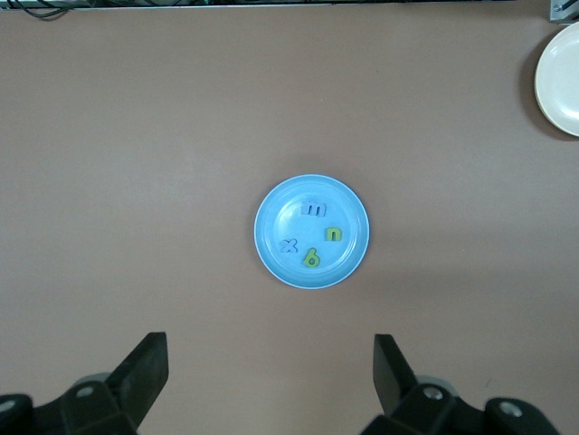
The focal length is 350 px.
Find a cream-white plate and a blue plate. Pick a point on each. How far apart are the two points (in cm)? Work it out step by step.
Cream-white plate: at (557, 68), depth ≈ 60.9 cm
Blue plate: at (312, 227), depth ≈ 63.0 cm
Difference across the image ≈ 51.0 cm
Depth difference = 63.0 - 60.9 = 2.1 cm
Distance = √(difference across the image² + depth difference²) = √(51.0² + 2.1²) = 51.0 cm
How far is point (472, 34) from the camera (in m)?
0.620
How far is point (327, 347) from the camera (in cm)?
64.4
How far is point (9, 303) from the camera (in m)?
0.649
